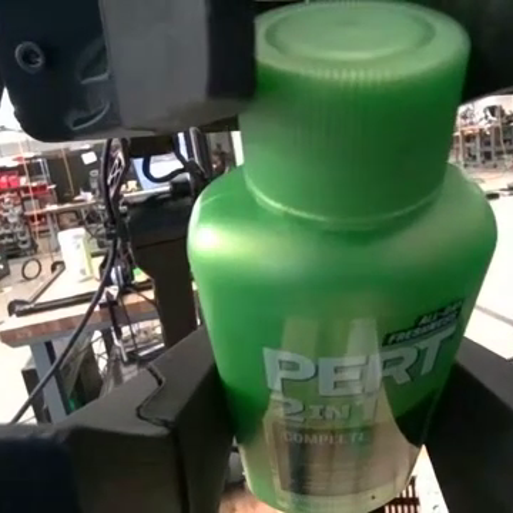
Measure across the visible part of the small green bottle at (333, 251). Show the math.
True size ~ 4.1 cm
Edge pixels: (194, 205), (475, 299)
Size in the image = sqrt((475 - 194)**2 + (299 - 205)**2) = 296 px
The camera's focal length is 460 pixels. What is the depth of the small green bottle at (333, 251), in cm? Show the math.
Depth = focal length * true size / size in the image = 460 * 4.1 / 296 = 6.4 cm
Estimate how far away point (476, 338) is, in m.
2.880
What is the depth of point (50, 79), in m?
0.086
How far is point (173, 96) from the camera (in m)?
0.047
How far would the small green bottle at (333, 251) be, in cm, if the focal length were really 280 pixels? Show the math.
Depth = focal length * true size / size in the image = 280 * 4.1 / 296 = 3.9 cm
